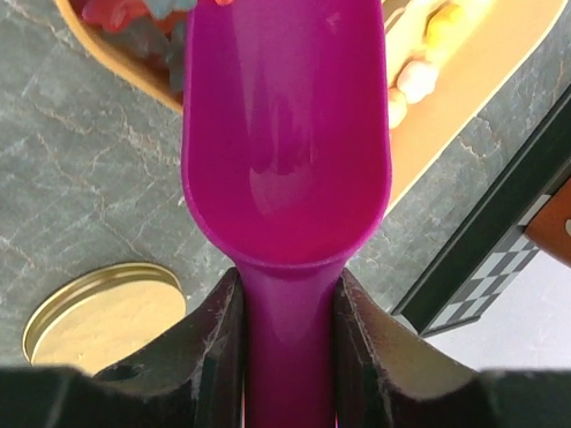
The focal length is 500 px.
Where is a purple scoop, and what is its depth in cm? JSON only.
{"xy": [286, 143], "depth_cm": 14.8}
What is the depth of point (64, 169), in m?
0.195
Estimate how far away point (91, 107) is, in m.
0.185
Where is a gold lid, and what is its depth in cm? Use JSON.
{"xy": [120, 305], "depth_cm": 25.2}
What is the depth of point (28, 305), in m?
0.230
